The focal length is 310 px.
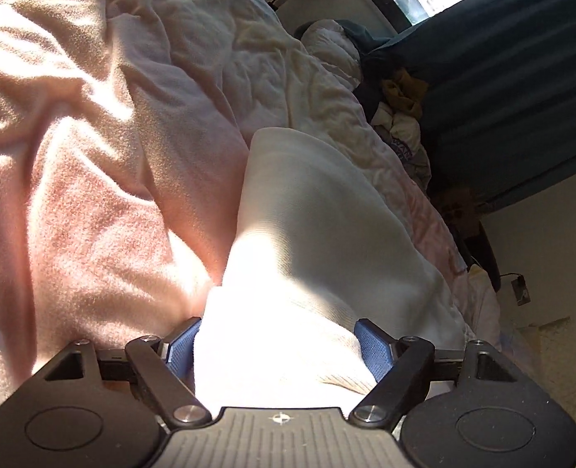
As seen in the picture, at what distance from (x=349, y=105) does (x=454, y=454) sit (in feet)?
1.746

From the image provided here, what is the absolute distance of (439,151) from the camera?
166.5 cm

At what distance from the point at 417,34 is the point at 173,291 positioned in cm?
150.1

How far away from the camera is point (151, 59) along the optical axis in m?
0.191

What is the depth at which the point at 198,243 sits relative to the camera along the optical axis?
0.597 ft

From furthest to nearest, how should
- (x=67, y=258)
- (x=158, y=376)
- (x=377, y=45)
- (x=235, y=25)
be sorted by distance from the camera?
(x=377, y=45) > (x=235, y=25) > (x=67, y=258) > (x=158, y=376)

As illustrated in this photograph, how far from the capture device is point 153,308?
0.431 feet

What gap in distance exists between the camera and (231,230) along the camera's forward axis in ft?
0.674

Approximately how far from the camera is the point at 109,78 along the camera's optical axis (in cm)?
15.8

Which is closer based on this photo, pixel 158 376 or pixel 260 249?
pixel 158 376

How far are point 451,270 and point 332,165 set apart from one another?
0.601 meters

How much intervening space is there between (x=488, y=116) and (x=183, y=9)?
177.6 cm

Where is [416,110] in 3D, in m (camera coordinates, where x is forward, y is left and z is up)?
(1.120, -0.530, 0.514)

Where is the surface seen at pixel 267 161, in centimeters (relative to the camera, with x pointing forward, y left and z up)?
(21.6, 1.5, 5.2)

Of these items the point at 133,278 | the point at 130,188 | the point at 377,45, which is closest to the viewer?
the point at 133,278

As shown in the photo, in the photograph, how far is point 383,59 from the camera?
1104mm

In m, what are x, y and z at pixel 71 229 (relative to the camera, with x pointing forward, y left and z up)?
(0.113, 0.097, 0.003)

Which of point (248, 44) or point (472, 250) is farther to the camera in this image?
point (472, 250)

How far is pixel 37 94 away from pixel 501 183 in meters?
2.282

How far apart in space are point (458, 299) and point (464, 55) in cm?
127.4

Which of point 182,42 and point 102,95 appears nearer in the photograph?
point 102,95

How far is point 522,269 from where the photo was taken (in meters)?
1.481

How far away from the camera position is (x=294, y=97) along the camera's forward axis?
0.375 m
